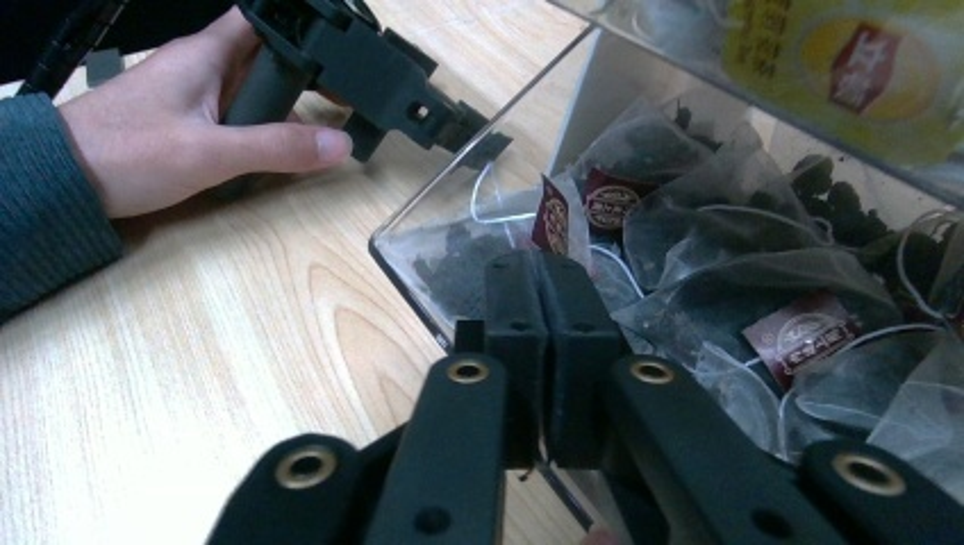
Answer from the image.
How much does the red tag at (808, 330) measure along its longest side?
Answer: 0.8 inches
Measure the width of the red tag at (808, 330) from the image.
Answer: 0.5 inches
